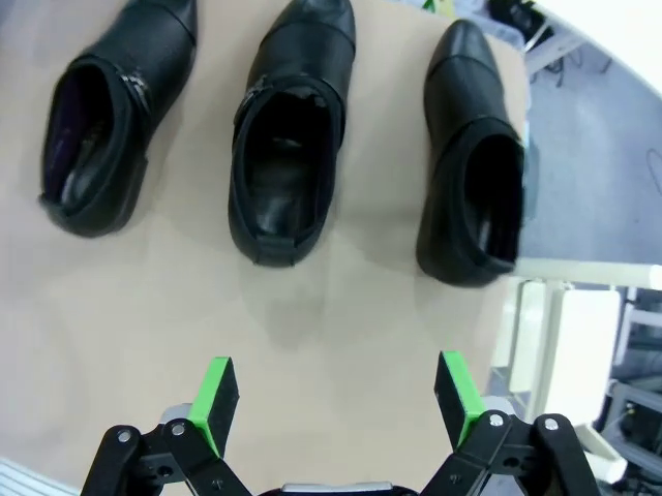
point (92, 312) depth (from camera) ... 30.1 cm
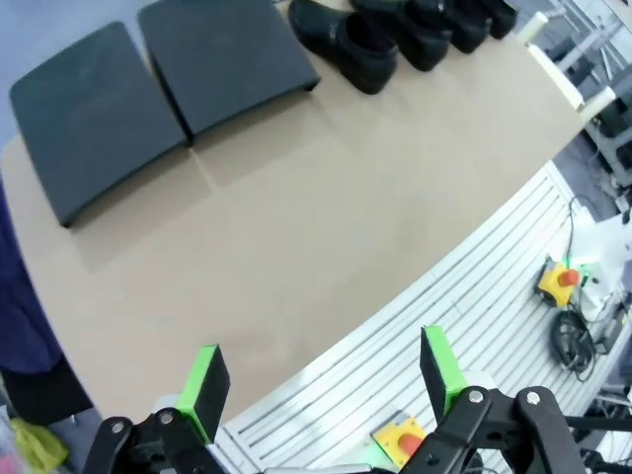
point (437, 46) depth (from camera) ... 57.7 cm
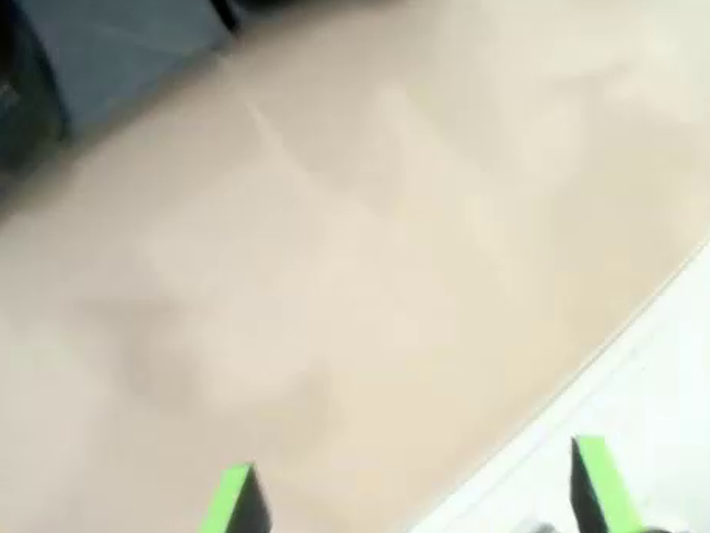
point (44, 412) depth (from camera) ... 32.8 cm
